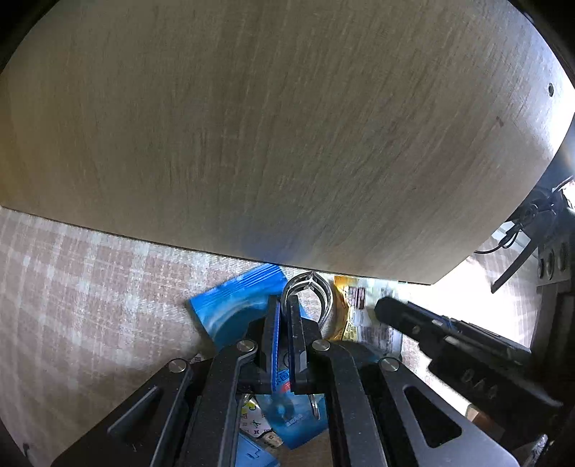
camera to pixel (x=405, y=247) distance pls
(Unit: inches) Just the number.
4.8
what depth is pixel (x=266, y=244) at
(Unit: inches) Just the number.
4.9
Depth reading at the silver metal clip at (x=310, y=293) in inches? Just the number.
5.1
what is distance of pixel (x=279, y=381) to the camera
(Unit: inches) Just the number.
3.8
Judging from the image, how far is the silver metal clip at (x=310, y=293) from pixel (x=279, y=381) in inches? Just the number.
2.2
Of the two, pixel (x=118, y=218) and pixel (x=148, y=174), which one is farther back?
pixel (x=118, y=218)
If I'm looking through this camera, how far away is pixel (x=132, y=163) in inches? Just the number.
3.1
